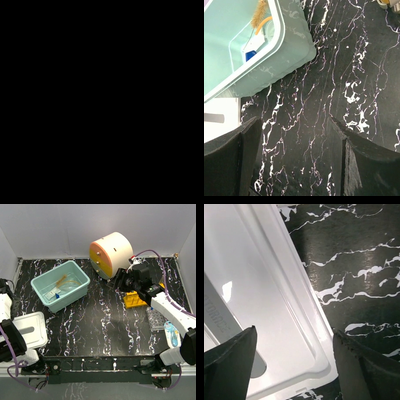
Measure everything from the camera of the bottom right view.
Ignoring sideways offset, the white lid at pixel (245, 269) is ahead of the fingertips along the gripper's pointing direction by 7.4 centimetres.
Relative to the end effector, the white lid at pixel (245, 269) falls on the left.
